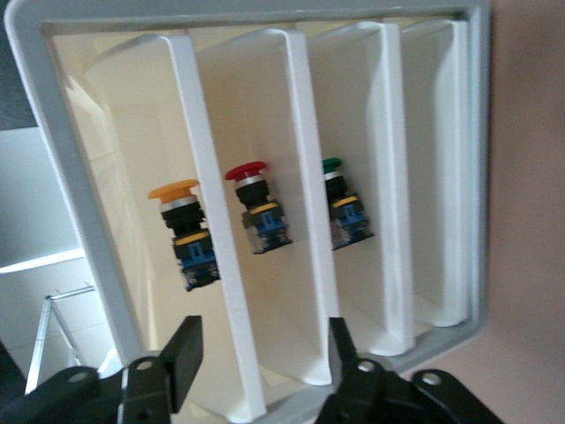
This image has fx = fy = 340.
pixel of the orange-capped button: (184, 231)
